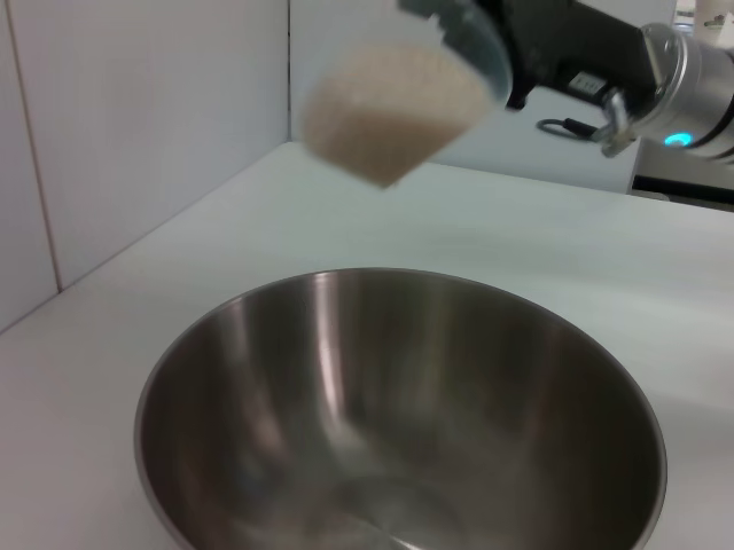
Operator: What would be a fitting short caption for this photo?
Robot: Robot arm above a steel bowl
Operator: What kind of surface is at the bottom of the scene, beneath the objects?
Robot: A plain white tabletop
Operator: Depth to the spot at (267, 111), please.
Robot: Roughly 78.9 centimetres from the viewpoint.
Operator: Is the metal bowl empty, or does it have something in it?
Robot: The metal bowl looks empty.
